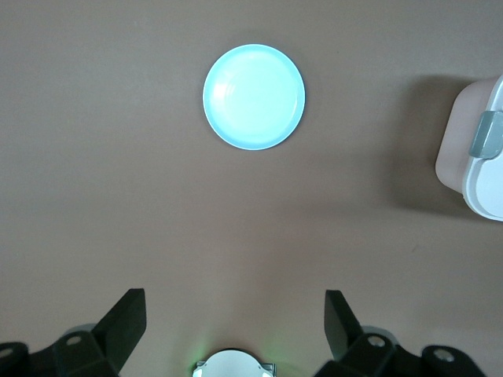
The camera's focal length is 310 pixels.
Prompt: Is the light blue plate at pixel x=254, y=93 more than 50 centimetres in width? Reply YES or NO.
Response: NO

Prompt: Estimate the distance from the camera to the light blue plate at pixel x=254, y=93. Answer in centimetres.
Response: about 55.4 centimetres

